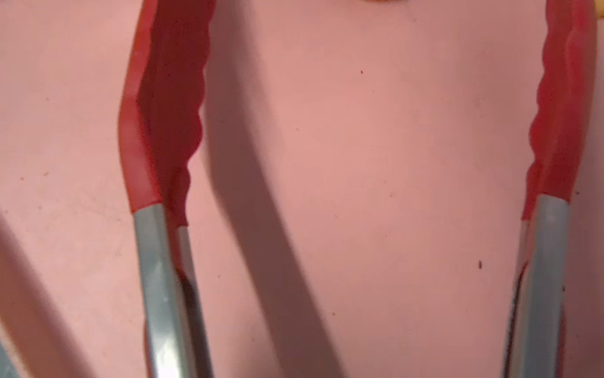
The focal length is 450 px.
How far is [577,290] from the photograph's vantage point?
0.129 m

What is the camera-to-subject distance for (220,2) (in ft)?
0.510

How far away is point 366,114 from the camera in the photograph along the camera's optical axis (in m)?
0.145

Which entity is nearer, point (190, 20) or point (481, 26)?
point (190, 20)

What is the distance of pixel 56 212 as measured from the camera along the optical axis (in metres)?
0.145

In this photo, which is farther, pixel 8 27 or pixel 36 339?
pixel 8 27

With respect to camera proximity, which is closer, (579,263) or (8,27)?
(579,263)

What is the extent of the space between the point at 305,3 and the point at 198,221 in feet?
0.255

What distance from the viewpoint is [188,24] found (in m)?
0.128

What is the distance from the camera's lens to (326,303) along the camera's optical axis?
13.4 centimetres

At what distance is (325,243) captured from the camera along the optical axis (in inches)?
5.42

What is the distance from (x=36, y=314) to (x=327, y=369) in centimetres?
8.3

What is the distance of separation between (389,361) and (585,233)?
0.073m

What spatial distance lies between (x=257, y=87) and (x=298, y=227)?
4.6cm

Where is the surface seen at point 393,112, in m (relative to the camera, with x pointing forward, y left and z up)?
(0.145, -0.031, 0.024)

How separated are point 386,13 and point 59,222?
122 millimetres

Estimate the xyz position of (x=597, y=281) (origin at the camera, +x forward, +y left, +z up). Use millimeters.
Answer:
(129, -93, -27)

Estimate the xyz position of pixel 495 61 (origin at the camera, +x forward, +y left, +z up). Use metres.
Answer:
(0.146, -0.068, 0.042)

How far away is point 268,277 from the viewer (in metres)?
0.137

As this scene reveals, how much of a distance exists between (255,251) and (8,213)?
0.245 ft

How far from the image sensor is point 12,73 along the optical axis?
155 millimetres
